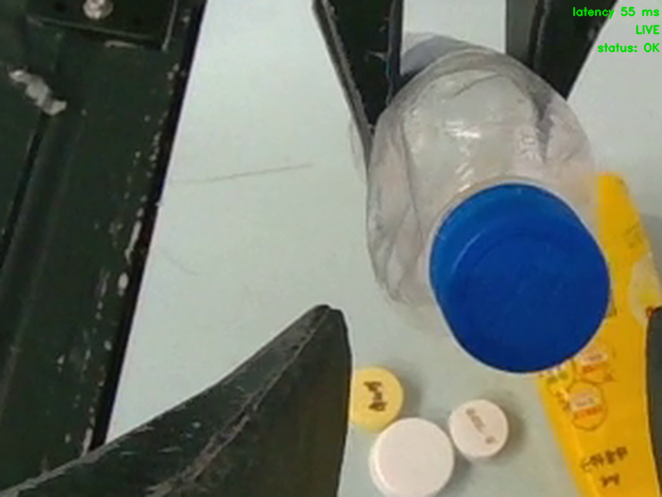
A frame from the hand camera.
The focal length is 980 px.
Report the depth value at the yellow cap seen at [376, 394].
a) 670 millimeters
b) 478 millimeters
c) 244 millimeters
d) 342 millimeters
b
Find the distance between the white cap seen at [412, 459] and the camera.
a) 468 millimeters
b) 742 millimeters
a
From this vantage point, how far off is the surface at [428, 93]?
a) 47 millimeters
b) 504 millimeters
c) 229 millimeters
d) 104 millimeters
c
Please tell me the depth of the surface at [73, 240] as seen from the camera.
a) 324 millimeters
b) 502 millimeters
b
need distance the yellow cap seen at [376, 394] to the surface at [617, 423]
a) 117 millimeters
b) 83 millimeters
a
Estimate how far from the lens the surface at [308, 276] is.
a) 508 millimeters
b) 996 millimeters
a
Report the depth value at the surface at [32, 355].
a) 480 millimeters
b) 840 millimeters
a
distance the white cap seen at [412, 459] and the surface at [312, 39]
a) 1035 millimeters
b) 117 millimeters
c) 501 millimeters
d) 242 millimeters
d
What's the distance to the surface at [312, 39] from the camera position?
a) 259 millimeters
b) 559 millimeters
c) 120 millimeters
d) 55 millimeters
b
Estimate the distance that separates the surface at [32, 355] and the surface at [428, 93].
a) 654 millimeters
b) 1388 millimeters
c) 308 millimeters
c
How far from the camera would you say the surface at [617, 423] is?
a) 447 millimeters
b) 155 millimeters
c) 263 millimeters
a
